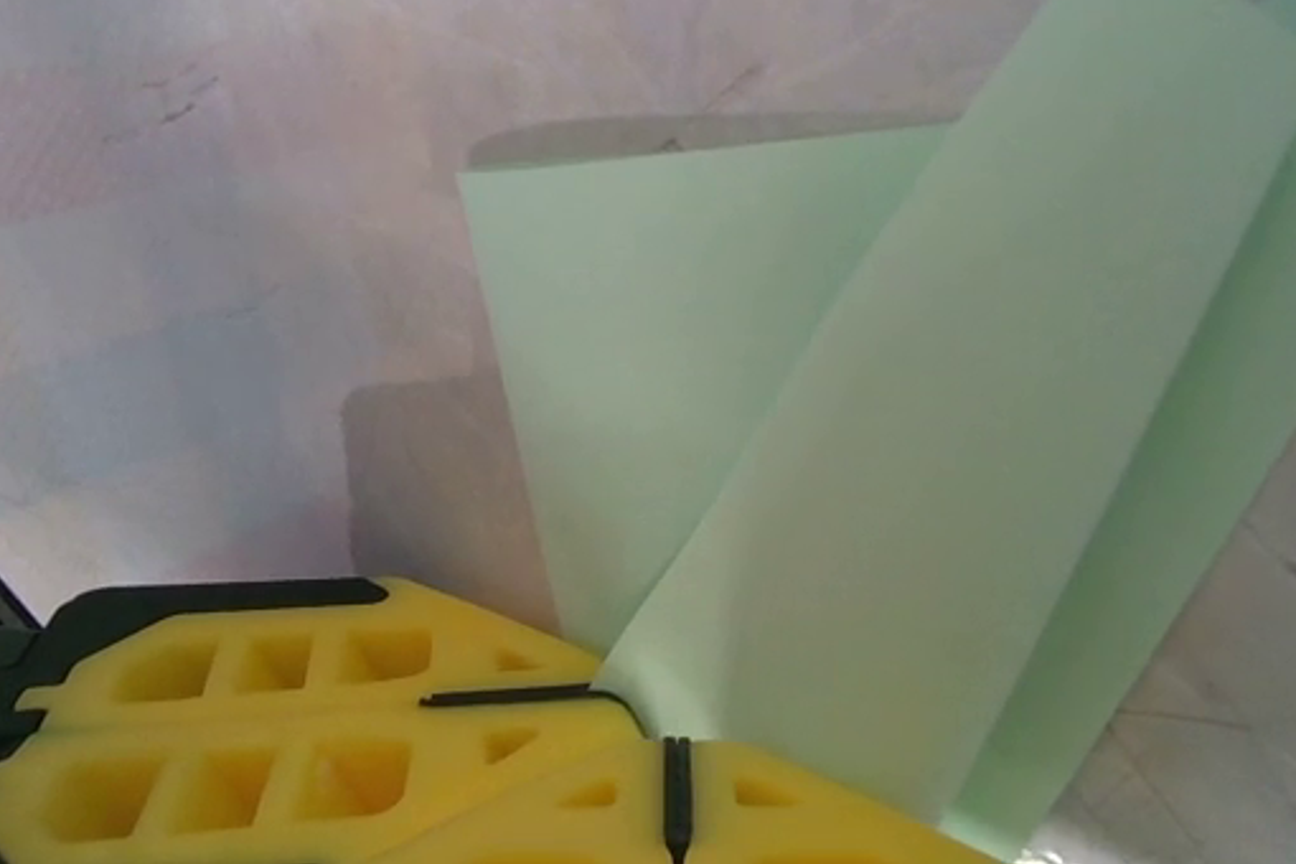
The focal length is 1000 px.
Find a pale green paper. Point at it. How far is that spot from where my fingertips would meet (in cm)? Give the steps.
Where the fingertips would meet: at (680, 796), depth ≈ 9.3 cm
Pale green paper: at (847, 618), depth ≈ 8.8 cm
Ahead = object depth - fingertip depth = 8.8 - 9.3 = -0.5 cm
Right of the fingertips ≈ 1.5 cm
Down from the fingertips ≈ -1.7 cm
Distance = sqrt(ahead^2 + right^2 + down^2) = sqrt((-0.5)^2 + 1.5^2 + (-1.7)^2) = 2.3 cm
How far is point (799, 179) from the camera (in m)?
0.080
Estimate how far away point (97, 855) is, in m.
0.088
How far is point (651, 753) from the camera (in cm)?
8.6
